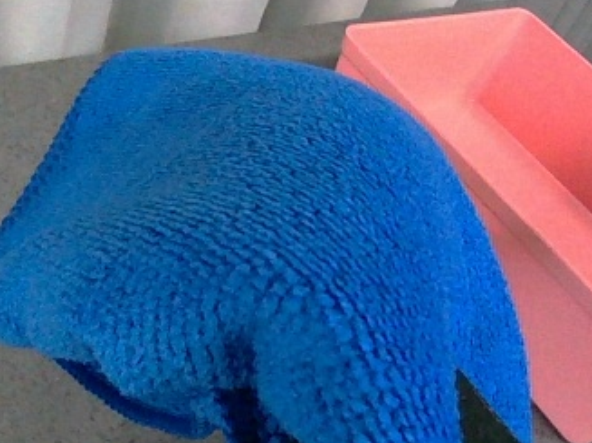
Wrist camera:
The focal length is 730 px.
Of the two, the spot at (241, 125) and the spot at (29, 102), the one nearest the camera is the spot at (241, 125).
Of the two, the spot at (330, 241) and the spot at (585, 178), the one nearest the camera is the spot at (330, 241).
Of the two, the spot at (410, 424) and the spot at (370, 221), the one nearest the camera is the spot at (410, 424).
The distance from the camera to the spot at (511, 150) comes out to 726 millimeters.
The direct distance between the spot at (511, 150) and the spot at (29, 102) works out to 457 millimeters.
